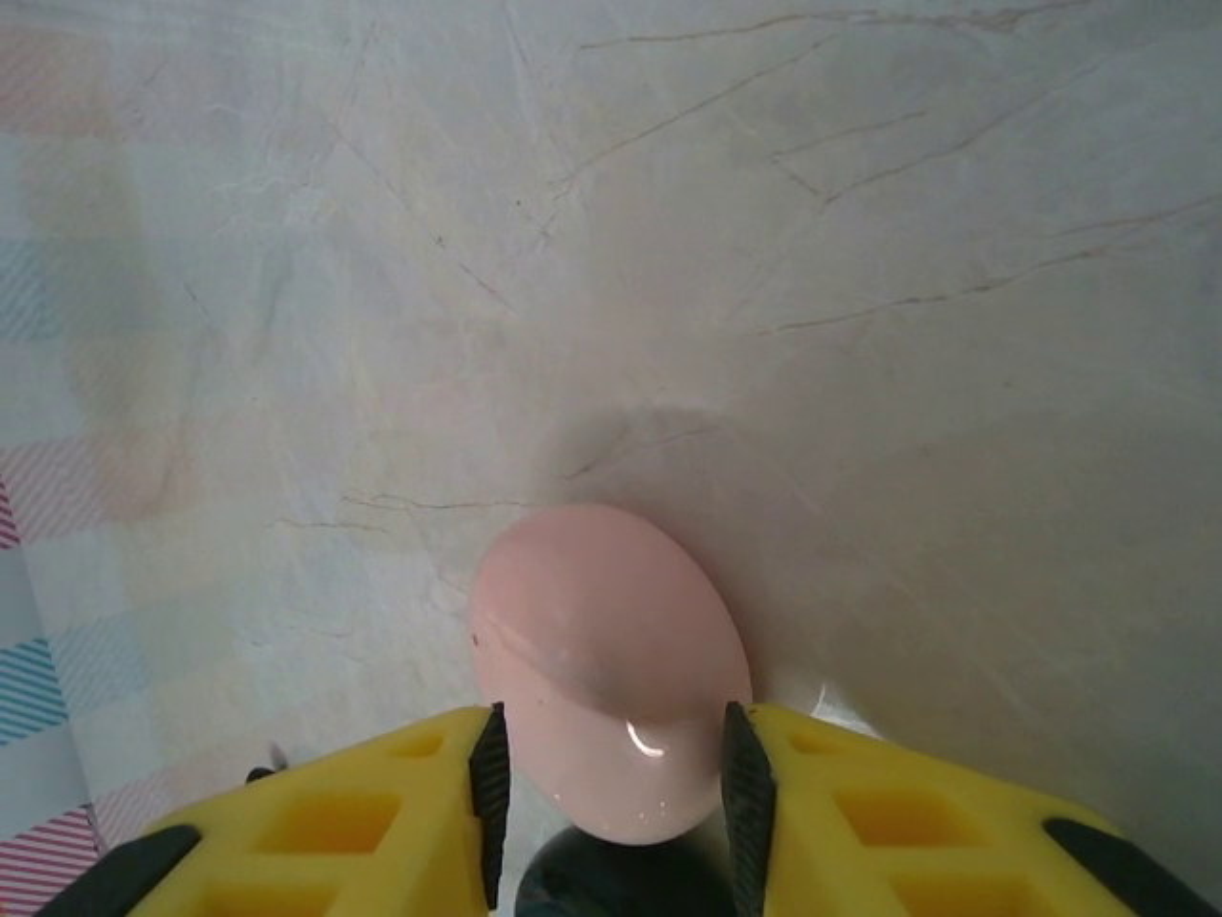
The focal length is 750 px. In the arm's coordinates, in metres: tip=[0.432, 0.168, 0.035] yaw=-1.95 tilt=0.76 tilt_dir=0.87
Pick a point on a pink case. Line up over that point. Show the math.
Pink case: pixel (611, 667)
Where the gripper would land: (622, 738)
Offset right in the picture ~ -0.002 m
Offset up in the picture ~ 0.009 m
Picture right, in the arm's axes = (cos(yaw), sin(yaw)) = (cos(-1.95), sin(-1.95)) = (-0.370, -0.929)
Picture up, in the arm's axes = (-sin(yaw), cos(yaw)) = (0.929, -0.370)
Move = offset right * picture right + offset up * picture up = -0.002 * (-0.370, -0.929) + 0.009 * (0.929, -0.370) = (0.009, -0.001) m
Goal = tip + move = (0.432, 0.168) + (0.009, -0.001) = (0.441, 0.167) m
Distance to move = sqrt(0.009**2 + (-0.001)**2) = 0.009 m
Lined up before the move (within 0.02 m)? 0.009 < 0.02, so yes
